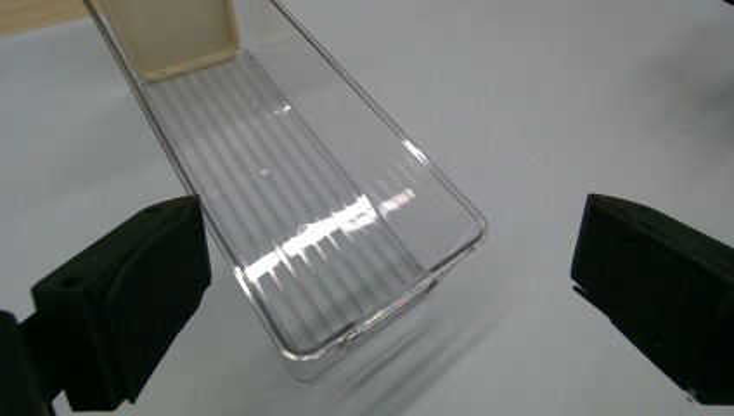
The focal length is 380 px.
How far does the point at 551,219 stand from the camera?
0.260m

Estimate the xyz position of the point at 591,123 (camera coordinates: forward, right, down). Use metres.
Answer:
(0.317, 0.191, -0.071)

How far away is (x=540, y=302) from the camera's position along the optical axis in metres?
0.227

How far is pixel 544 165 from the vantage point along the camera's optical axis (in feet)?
0.938

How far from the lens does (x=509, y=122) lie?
1.006 feet

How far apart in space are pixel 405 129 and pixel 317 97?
7.4 centimetres

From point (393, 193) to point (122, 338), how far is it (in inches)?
8.10

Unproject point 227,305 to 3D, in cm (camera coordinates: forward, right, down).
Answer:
(20.4, -7.6, 5.3)

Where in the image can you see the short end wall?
[381, 312]

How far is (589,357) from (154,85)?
34.4 cm

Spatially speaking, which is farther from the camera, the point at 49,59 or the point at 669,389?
the point at 49,59

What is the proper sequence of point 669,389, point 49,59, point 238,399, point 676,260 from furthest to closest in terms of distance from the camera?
point 49,59 → point 669,389 → point 238,399 → point 676,260

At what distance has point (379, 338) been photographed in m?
0.205

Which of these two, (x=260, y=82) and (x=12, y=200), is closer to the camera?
(x=12, y=200)

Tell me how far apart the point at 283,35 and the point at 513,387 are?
320 millimetres

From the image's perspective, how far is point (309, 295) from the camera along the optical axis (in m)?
0.211

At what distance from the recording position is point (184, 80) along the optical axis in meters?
0.288

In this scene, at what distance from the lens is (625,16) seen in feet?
1.371
